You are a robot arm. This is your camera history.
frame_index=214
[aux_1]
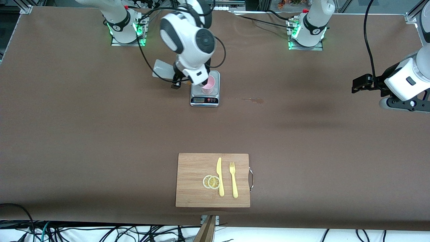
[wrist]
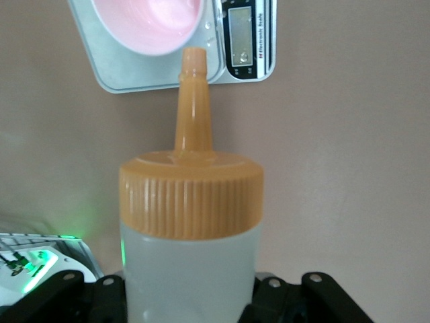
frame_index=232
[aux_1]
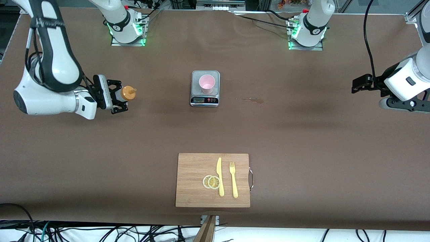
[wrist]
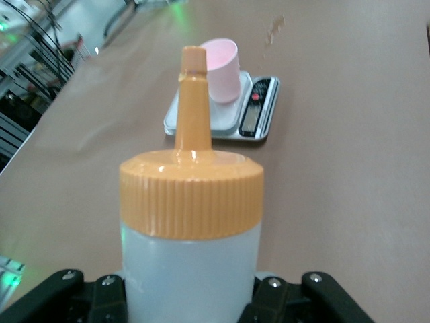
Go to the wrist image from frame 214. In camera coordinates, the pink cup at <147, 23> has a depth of 219 millimeters.
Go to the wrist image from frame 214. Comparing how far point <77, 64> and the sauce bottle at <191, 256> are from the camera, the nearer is the sauce bottle at <191, 256>.
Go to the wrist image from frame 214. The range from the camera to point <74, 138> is 385 millimeters.
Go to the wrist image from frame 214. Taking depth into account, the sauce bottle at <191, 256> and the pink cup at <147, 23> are 208 millimeters apart.
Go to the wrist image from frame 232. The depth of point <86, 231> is 458 millimeters.
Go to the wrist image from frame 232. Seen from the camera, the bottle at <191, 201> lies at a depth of 73 millimeters.
